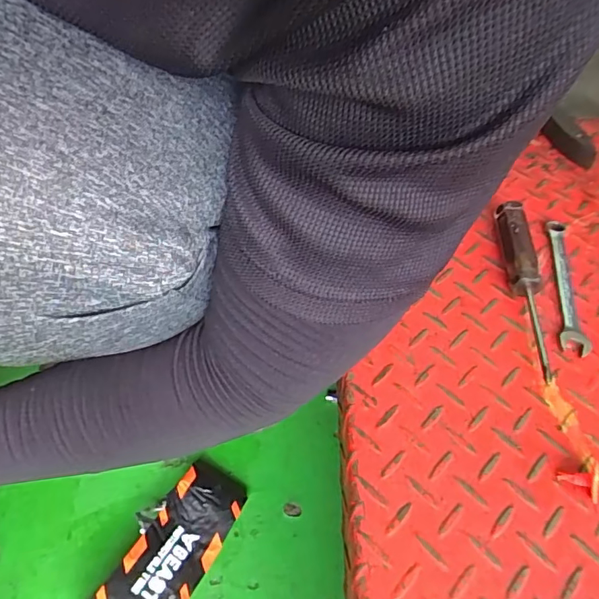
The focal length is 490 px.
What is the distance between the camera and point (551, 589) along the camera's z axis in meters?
0.287

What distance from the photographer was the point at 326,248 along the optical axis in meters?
0.202

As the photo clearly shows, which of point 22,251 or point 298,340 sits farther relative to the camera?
point 298,340

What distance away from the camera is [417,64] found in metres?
0.144

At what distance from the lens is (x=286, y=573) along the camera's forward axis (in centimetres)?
41.4

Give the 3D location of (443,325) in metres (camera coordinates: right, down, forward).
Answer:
(0.120, 0.022, 0.408)

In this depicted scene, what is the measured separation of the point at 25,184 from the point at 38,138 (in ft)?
0.051

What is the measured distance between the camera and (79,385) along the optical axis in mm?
289

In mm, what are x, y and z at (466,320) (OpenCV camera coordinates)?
(140, 18, 411)

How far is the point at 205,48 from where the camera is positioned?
0.543 ft

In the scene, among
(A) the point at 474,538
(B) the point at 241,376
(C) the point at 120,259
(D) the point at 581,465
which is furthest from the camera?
(D) the point at 581,465

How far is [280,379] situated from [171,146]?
0.396ft

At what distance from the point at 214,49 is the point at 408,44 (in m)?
0.066

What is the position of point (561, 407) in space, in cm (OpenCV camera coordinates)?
(19.6, 8.1, 36.6)

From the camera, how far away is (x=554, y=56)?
5.76 inches

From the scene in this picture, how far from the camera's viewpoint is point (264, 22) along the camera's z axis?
149 millimetres

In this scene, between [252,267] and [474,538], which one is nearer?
[252,267]

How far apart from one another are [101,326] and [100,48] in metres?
0.107

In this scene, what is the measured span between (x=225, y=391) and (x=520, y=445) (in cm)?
21.9

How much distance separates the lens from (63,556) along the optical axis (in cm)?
41.3

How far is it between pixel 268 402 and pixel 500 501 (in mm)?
177

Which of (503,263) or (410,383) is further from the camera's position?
(503,263)

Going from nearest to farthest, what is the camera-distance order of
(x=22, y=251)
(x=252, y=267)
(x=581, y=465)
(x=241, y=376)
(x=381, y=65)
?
(x=381, y=65), (x=22, y=251), (x=252, y=267), (x=241, y=376), (x=581, y=465)
